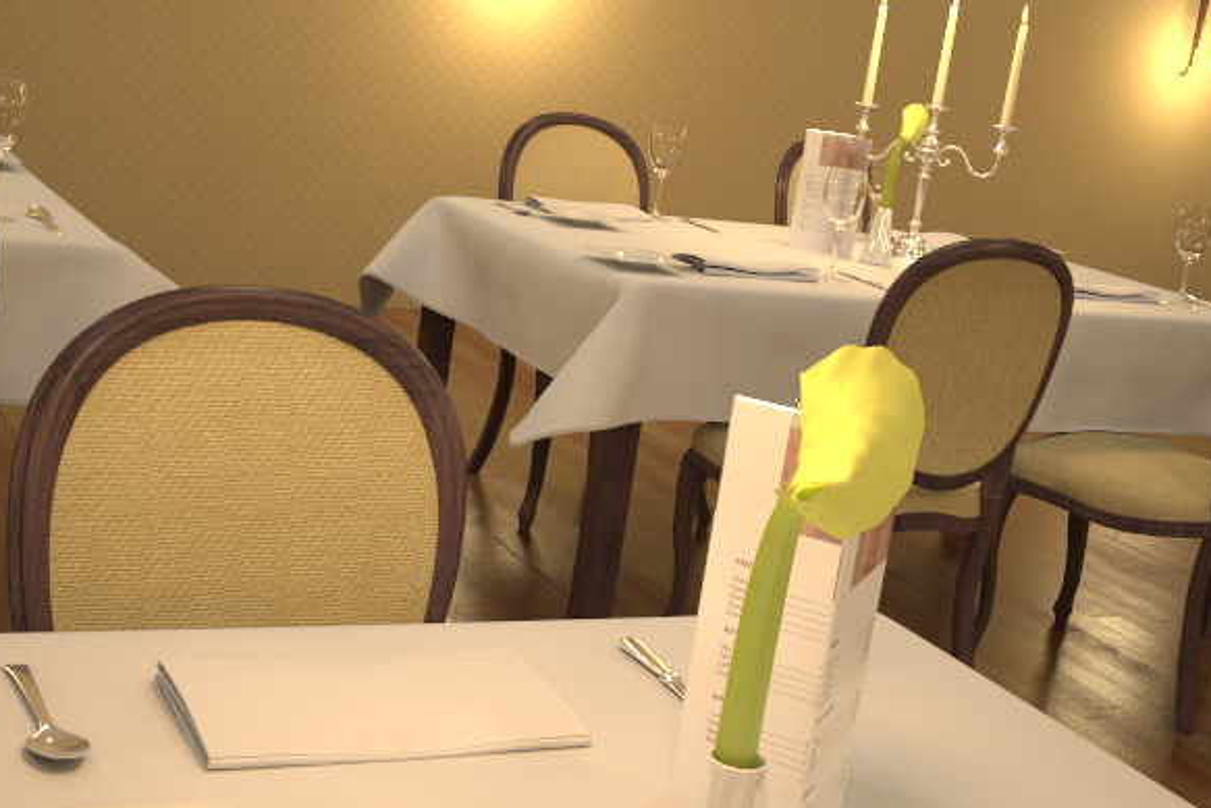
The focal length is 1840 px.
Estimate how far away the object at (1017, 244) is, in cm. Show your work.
Edge pixels: (970, 241), (1064, 257)
Actual size: about 25.2 cm
Size in the image = sqrt((1064 - 970)^2 + (257 - 241)^2) = 95 px
Distance from the camera = focal length * actual size / size in the image = 1840 * 25.2 / 95 = 488.1 cm
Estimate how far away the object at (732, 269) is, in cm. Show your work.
Edge pixels: (665, 260), (819, 278)
Actual size: about 31.6 cm
Size in the image = sqrt((819 - 665)^2 + (278 - 260)^2) = 155 px
Distance from the camera = focal length * actual size / size in the image = 1840 * 31.6 / 155 = 375.1 cm
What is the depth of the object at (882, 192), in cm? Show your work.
Edge pixels: (902, 143), (860, 230)
Actual size: about 24.1 cm
Size in the image = sqrt((902 - 860)^2 + (230 - 143)^2) = 97 px
Distance from the camera = focal length * actual size / size in the image = 1840 * 24.1 / 97 = 457.2 cm
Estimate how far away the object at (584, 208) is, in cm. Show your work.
Edge pixels: (522, 200), (645, 211)
Actual size: about 29.1 cm
Size in the image = sqrt((645 - 522)^2 + (211 - 200)^2) = 123 px
Distance from the camera = focal length * actual size / size in the image = 1840 * 29.1 / 123 = 435.3 cm
